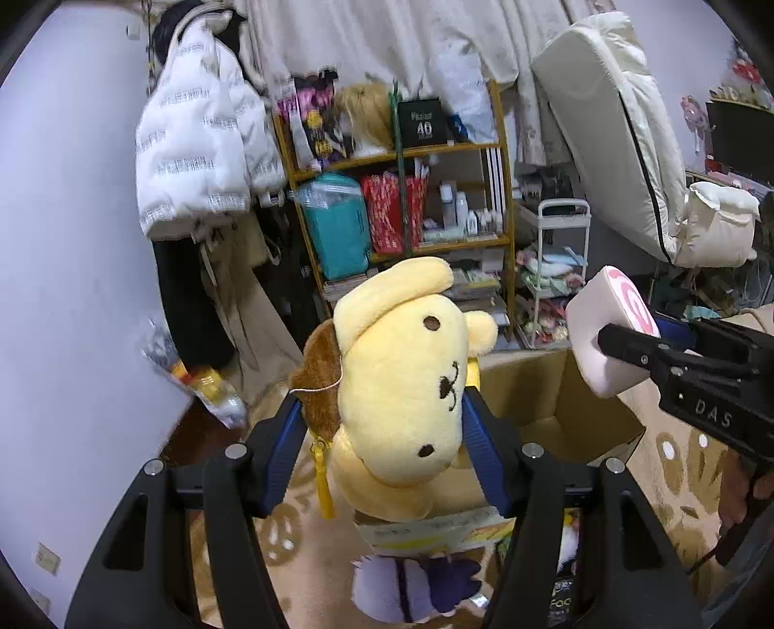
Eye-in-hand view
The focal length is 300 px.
farther one between the box at (538,392) and the yellow dog plush	The box.
breadth of the yellow dog plush	63 millimeters.
the yellow dog plush at (401,343) ↔ the box at (538,392) distance	285 millimeters.
